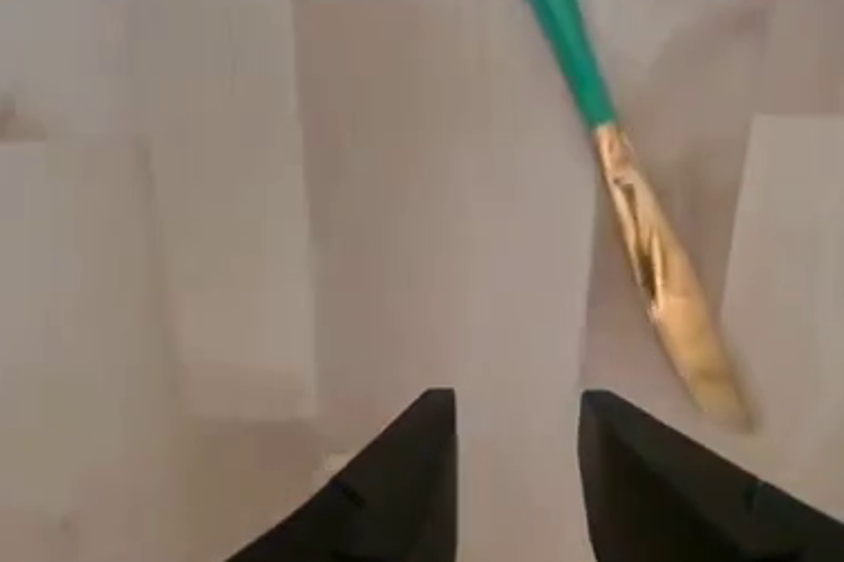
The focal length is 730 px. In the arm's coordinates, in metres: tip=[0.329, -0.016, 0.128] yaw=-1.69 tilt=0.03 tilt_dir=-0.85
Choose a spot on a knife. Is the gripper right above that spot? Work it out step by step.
Knife: at (623, 175)
Spot straight below the gripper: (475, 214)
Offset right in the picture ~ 0.048 m
Offset up in the picture ~ 0.013 m
Picture right, in the arm's axes = (cos(yaw), sin(yaw)) = (cos(-1.69), sin(-1.69)) = (-0.119, -0.993)
Picture up, in the arm's axes = (-sin(yaw), cos(yaw)) = (0.993, -0.119)
Move = offset right * picture right + offset up * picture up = 0.048 * (-0.119, -0.993) + 0.013 * (0.993, -0.119) = (0.007, -0.049) m
Target = tip + move = (0.329, -0.016) + (0.007, -0.049) = (0.336, -0.065) m
Length of the move = sqrt(0.007**2 + (-0.049)**2) = 0.049 m
Lined up (within 0.02 m)? 0.049 >= 0.02, so no
